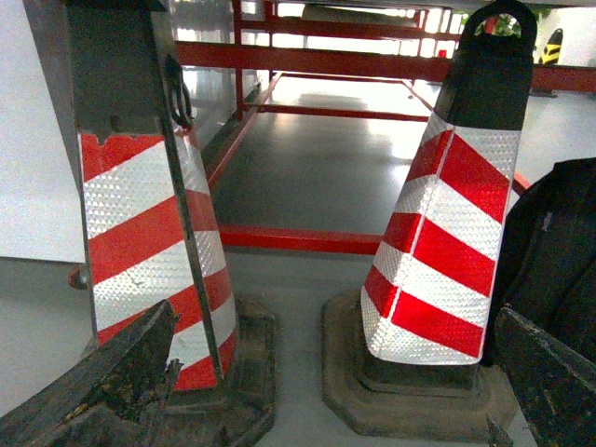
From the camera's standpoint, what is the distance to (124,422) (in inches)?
2.79

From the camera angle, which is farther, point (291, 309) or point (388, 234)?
point (291, 309)

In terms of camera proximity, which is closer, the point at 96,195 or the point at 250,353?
the point at 96,195

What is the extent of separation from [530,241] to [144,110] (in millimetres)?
670

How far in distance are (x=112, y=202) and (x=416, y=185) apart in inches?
17.06

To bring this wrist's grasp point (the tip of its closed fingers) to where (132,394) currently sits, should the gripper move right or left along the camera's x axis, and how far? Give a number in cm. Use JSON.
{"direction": "left", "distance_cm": 4.2}

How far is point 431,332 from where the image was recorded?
2.117ft

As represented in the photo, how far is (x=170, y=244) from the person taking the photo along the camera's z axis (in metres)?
0.494

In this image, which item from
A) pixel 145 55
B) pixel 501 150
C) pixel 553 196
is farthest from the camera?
pixel 553 196

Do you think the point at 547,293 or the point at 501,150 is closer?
the point at 501,150

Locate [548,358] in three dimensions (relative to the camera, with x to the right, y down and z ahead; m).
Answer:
(0.054, 0.027, 0.081)

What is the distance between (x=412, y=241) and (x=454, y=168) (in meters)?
0.127

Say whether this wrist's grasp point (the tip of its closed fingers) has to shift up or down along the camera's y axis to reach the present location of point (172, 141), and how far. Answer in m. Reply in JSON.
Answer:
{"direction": "up", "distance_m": 0.132}

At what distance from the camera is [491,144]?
1.681 feet

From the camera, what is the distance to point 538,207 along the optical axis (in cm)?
68.9

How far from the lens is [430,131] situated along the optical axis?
56.6cm

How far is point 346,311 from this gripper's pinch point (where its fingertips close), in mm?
814

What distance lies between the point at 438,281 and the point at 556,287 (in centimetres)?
26.5

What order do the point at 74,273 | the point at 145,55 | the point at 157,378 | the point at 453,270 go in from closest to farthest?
the point at 157,378
the point at 145,55
the point at 453,270
the point at 74,273

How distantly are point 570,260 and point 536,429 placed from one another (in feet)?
2.417

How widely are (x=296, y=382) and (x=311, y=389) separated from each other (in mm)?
33

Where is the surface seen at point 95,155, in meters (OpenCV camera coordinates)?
(-0.243, -0.092, 0.444)

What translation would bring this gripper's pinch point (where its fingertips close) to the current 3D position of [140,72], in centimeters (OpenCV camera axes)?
(-18.7, -20.1, 31.5)

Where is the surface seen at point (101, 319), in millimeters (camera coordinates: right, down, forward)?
(-287, 125, 539)

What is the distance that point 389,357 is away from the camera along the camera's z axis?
2.216 ft

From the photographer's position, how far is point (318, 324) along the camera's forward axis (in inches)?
34.76

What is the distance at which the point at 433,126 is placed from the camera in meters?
0.556
